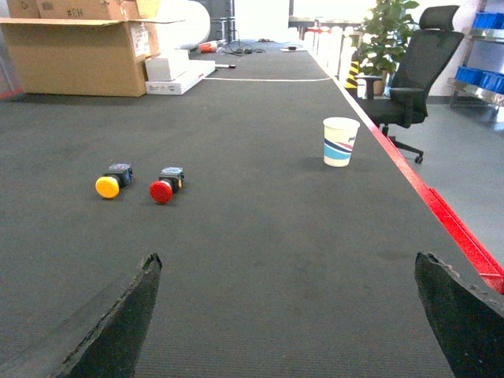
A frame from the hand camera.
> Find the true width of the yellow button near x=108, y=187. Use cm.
4.0 cm or so.
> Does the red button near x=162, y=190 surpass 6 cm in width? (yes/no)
no
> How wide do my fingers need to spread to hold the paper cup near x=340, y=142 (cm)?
Somewhere near 6.1 cm.
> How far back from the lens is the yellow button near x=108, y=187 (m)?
About 0.543 m.
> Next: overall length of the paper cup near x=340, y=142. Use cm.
Estimated 10.6 cm.
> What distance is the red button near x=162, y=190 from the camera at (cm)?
52.7 cm, roughly.
